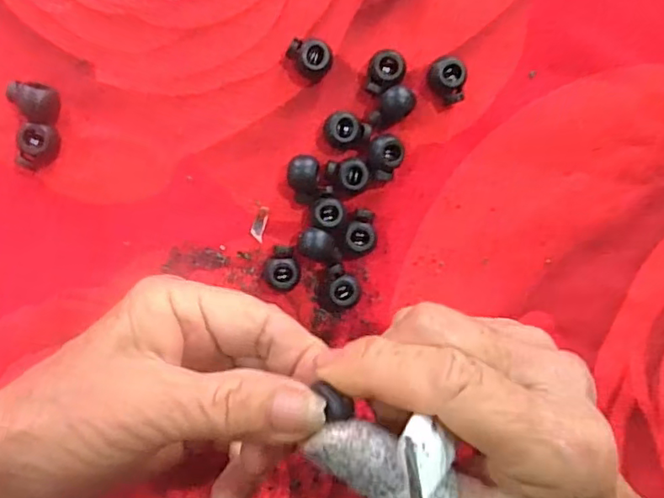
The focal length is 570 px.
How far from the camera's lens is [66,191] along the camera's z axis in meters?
0.226

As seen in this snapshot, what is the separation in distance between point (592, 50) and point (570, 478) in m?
0.187

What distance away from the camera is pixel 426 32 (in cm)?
24.4

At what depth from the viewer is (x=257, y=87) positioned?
0.238 m

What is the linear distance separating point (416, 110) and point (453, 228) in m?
0.053

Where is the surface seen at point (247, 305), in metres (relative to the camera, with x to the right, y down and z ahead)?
(-0.030, 0.020, 0.201)

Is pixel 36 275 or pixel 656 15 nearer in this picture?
pixel 36 275

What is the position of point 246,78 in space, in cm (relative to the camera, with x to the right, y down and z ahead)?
(-3.6, -7.1, 23.7)

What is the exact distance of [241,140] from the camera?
0.782 feet

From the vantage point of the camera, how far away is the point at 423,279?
9.88 inches

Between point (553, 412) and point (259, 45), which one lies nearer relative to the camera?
point (553, 412)

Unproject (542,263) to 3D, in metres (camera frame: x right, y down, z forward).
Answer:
(0.092, 0.006, 0.259)

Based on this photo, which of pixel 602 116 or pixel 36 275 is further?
pixel 602 116

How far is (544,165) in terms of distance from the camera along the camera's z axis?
25.7cm

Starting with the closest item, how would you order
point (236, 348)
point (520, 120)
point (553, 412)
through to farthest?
point (553, 412)
point (236, 348)
point (520, 120)

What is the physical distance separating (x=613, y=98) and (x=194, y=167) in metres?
0.185

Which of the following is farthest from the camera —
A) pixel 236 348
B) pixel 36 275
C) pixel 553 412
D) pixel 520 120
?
pixel 520 120

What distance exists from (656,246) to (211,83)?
0.210 m

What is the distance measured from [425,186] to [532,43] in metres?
0.077

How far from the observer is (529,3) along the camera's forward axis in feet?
0.821

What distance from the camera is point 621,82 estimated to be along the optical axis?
0.262 meters

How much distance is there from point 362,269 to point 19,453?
146mm

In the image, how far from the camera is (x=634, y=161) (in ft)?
0.865
